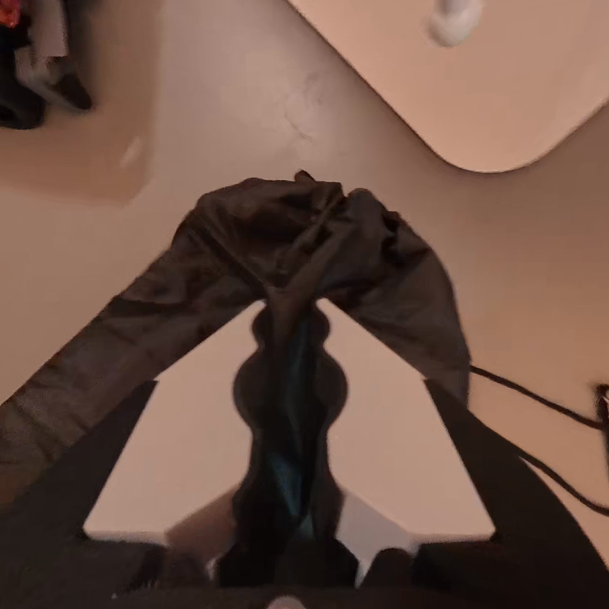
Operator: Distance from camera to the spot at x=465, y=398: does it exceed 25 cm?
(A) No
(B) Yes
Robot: (A) No
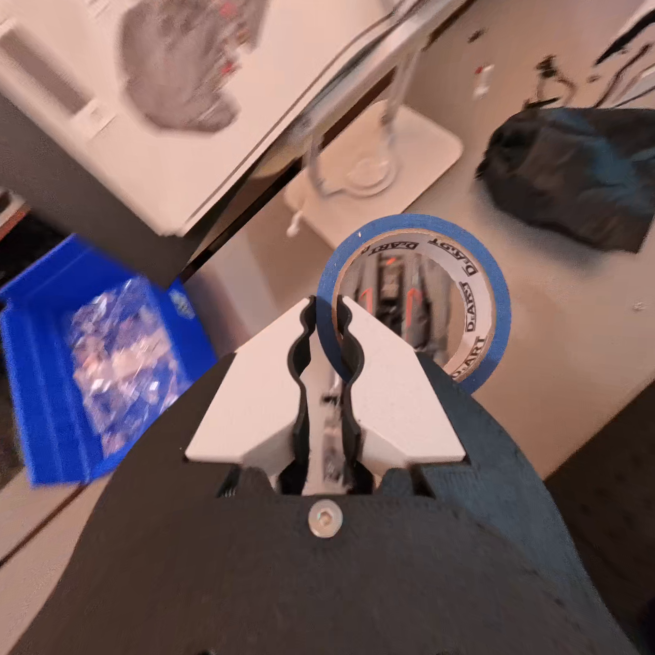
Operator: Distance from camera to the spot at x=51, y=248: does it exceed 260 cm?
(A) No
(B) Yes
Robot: (A) No
